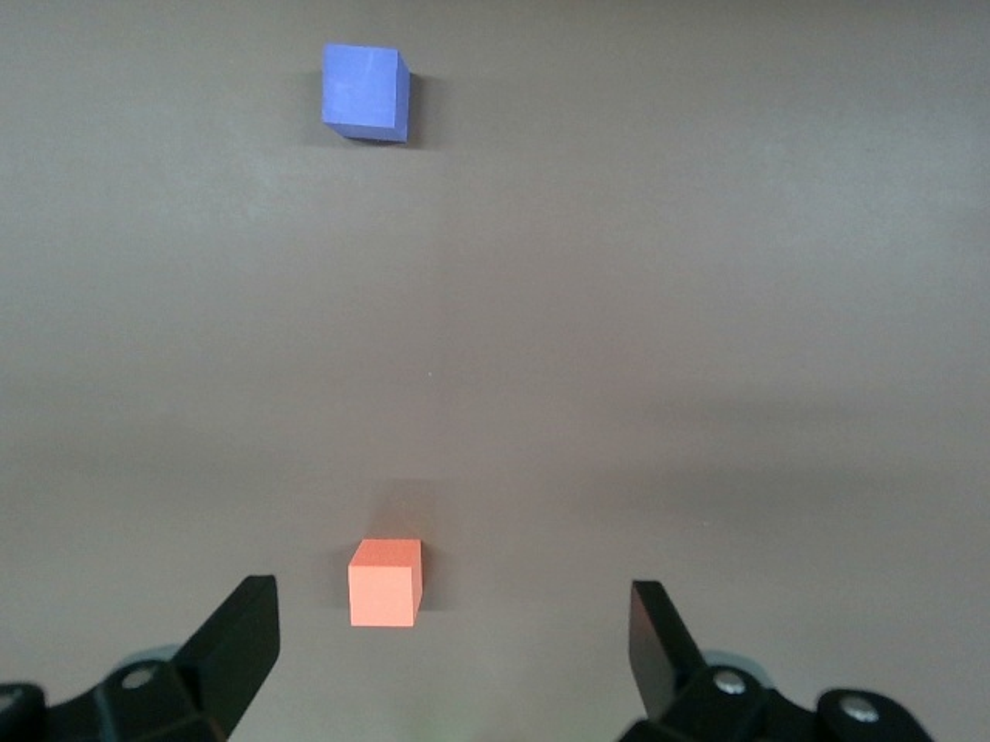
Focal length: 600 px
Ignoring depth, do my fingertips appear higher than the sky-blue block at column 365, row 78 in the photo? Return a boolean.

false

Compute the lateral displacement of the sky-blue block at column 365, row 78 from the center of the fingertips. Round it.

9 cm left

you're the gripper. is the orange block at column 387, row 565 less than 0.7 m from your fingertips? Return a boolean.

true

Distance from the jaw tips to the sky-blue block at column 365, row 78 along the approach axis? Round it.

34 cm

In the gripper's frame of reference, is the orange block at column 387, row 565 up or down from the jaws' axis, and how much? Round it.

17 cm down

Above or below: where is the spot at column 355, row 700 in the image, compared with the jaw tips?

below

